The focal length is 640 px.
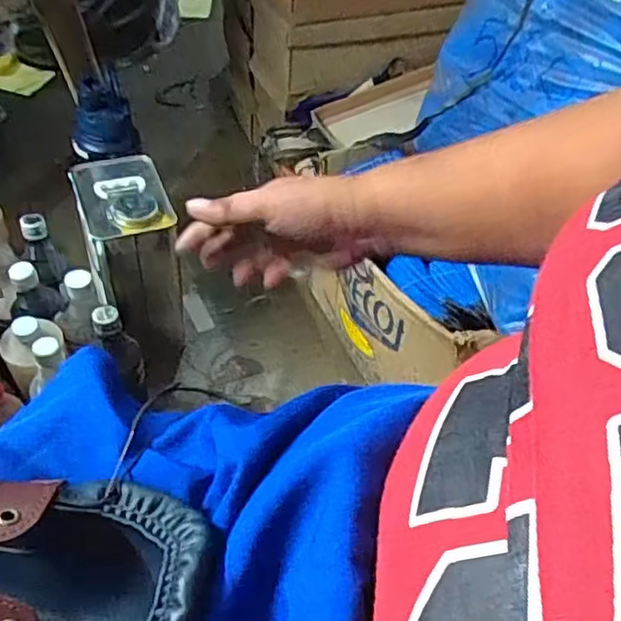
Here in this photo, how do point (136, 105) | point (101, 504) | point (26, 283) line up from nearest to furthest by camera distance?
point (101, 504), point (26, 283), point (136, 105)

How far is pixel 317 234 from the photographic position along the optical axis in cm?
44.0

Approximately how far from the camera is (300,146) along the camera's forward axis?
1057 mm

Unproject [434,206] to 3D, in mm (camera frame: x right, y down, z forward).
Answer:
(76, -64, 413)

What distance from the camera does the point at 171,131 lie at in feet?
4.47

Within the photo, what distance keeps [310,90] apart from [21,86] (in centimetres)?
71.6

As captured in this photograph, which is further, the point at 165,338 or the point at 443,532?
the point at 165,338

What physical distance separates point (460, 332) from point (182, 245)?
34.7 centimetres

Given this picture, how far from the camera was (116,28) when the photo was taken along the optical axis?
147.0cm

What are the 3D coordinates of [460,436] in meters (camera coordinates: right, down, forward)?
(0.052, 0.044, 0.222)

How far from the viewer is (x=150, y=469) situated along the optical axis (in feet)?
1.00

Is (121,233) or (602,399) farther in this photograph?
(121,233)

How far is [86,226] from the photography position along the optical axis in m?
0.77

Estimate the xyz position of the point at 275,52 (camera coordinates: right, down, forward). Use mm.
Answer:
(-54, -385, 1012)

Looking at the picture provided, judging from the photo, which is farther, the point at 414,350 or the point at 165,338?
the point at 165,338

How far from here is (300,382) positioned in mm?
929

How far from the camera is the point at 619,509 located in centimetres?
13.2

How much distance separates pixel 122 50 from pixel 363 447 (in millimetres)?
1444

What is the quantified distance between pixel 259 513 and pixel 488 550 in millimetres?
118

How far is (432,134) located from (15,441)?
2.030 ft

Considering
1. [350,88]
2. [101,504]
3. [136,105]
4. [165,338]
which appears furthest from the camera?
[136,105]

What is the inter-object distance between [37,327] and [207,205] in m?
0.41

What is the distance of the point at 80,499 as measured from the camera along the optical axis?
0.28 m
